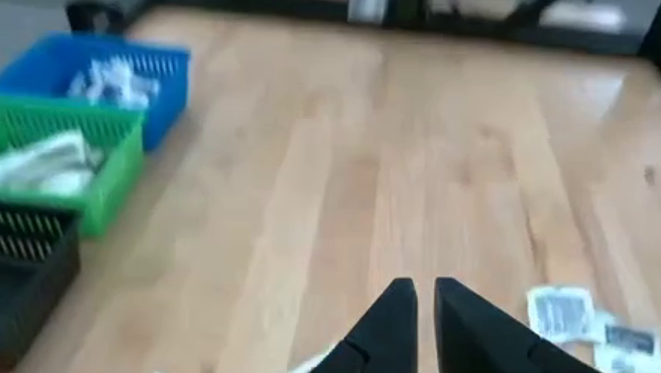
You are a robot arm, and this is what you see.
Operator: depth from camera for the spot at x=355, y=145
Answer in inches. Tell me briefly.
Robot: The estimated depth of the spot at x=355, y=145 from the camera is 19.9 inches.
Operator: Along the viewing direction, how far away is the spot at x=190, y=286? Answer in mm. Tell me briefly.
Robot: The camera is separated from the spot at x=190, y=286 by 370 millimetres.
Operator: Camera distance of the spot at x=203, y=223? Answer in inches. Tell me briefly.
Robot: The camera is separated from the spot at x=203, y=223 by 16.5 inches.
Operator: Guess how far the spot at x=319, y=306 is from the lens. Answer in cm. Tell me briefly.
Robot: The spot at x=319, y=306 is at a depth of 35.8 centimetres.
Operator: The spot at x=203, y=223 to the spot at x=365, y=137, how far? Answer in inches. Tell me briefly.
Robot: As the crow flies, the spot at x=203, y=223 to the spot at x=365, y=137 is 7.6 inches.
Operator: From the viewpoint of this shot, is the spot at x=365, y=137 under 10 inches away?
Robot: No.
